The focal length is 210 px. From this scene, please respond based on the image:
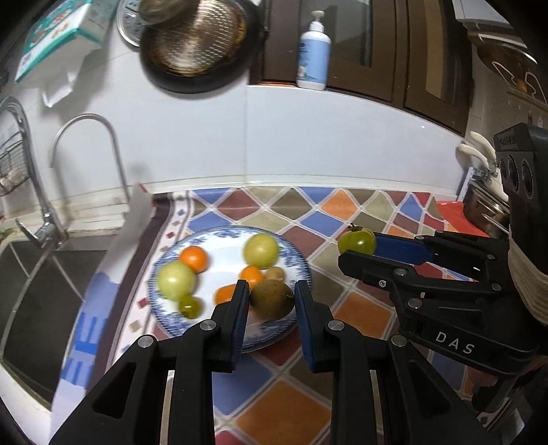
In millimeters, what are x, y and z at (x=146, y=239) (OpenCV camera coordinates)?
(-228, 12, 335)

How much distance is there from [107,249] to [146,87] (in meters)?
0.331

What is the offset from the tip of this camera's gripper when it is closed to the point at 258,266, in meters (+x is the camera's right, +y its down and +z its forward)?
(-0.017, 0.011, 0.150)

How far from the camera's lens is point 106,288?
246mm

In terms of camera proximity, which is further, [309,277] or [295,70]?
[295,70]

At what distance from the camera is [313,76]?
1.054ft

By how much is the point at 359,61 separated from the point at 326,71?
0.139 meters

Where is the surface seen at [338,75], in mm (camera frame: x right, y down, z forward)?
(155, -364, 369)

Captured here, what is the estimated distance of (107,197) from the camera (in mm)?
385

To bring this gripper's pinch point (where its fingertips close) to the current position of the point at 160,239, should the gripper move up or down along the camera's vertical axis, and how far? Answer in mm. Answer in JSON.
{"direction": "up", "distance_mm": 23}

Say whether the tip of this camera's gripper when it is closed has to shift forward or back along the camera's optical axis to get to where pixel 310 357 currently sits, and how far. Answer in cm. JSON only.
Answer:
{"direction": "back", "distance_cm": 6.3}

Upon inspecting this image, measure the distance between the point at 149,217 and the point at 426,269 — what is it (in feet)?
1.786

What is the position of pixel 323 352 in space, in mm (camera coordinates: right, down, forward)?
(19, 44, 67)

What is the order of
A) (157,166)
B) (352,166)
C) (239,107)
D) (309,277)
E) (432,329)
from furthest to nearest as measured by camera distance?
(352,166)
(157,166)
(239,107)
(309,277)
(432,329)

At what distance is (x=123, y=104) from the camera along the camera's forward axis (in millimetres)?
282

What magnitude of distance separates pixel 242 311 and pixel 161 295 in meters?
0.194

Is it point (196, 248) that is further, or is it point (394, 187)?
point (394, 187)

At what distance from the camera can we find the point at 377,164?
44.6 centimetres

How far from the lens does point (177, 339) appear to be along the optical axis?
73 millimetres

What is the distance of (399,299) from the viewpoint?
0.090 meters

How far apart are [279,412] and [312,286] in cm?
17.0

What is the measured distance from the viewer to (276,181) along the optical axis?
1.444 ft

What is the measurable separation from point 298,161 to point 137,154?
13.53 inches

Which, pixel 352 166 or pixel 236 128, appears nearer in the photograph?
pixel 236 128

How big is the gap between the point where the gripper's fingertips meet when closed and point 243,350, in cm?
10.3

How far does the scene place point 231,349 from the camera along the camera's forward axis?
0.226ft

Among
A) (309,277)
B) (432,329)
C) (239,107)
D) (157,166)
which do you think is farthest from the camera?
(157,166)
